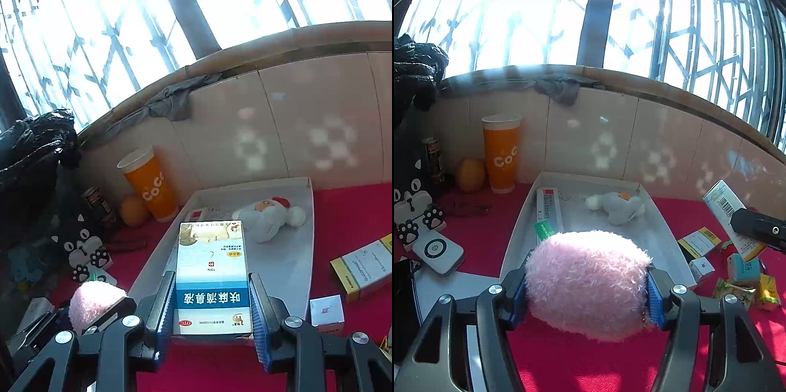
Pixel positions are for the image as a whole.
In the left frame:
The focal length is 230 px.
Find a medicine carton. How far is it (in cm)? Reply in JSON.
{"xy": [211, 276], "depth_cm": 11.1}
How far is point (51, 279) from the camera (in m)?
0.483
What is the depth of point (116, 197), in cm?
63.0
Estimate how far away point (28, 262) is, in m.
0.428
